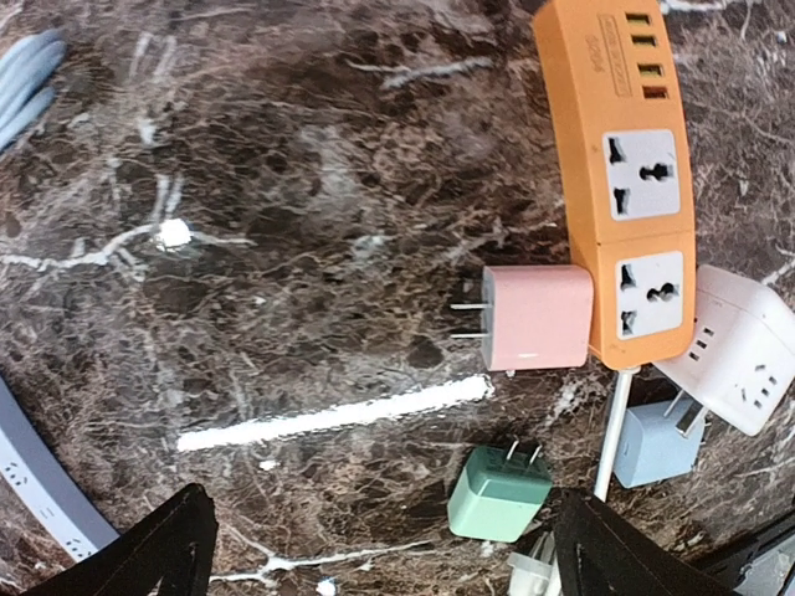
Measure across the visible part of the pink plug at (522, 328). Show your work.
Actual size ≈ 4.2 cm
Edges: (522, 266), (522, 369)
Size in the image = 369 - 266 = 103 px
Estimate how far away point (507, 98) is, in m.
0.16
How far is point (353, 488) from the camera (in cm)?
21.6
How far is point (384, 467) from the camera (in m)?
0.21
